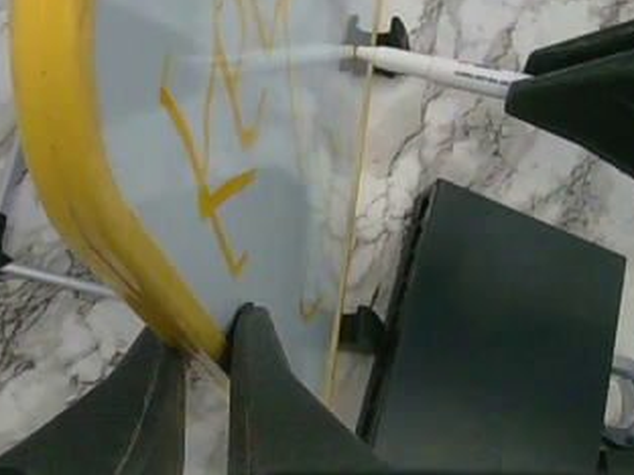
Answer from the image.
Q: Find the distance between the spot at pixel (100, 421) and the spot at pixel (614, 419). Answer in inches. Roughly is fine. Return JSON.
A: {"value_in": 13}
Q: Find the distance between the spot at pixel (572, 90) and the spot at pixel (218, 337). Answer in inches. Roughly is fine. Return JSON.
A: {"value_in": 7}
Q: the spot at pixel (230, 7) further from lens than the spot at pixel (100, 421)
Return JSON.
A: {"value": true}
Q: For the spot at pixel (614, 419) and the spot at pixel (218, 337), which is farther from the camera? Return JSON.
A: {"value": "spot at pixel (614, 419)"}
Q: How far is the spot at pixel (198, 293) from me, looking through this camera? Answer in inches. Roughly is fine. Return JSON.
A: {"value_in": 5}
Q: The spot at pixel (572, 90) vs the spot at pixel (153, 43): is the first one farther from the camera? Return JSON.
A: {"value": true}
